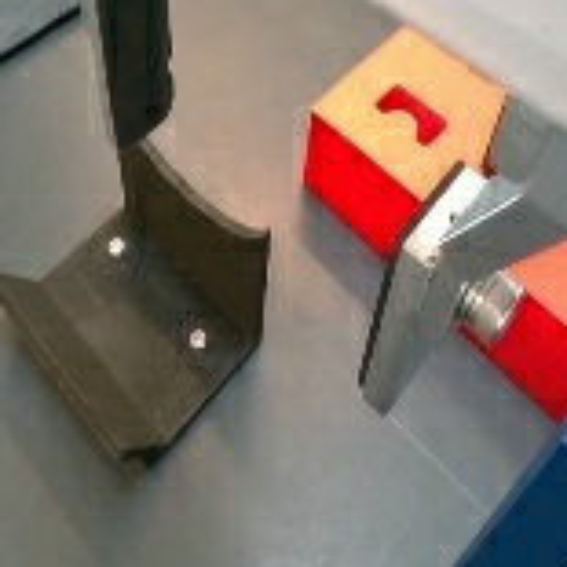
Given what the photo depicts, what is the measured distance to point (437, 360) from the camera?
13.86 inches

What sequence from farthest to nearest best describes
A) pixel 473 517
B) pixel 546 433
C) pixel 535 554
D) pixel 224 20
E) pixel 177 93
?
pixel 224 20, pixel 177 93, pixel 546 433, pixel 473 517, pixel 535 554

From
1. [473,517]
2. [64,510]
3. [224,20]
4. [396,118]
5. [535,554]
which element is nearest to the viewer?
[535,554]

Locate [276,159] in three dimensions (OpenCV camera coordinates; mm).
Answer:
(-6, -67, 424)

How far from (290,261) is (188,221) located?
80mm

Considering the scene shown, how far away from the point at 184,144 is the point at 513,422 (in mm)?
261

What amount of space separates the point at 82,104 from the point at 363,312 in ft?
0.812

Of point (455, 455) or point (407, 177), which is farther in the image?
point (407, 177)

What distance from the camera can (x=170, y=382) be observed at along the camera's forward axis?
320mm

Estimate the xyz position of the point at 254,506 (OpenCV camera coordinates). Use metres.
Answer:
(-0.016, 0.089, 0.297)

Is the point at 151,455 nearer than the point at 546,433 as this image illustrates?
Yes

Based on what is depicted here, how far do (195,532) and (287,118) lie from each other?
25.2cm

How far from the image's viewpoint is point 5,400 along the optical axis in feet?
1.018

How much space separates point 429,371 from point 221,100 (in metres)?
0.223

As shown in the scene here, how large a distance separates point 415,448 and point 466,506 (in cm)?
3.4

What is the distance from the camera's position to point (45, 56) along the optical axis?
46.0cm

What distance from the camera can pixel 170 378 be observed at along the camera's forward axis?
0.321m

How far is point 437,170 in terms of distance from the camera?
1.165 ft

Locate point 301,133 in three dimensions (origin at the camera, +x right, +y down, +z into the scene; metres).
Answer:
(0.013, -0.084, 0.439)

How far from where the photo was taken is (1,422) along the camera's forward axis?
11.95 inches

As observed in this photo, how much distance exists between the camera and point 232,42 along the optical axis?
486 millimetres

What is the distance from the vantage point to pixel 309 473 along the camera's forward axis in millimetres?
309

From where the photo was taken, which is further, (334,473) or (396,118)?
(396,118)
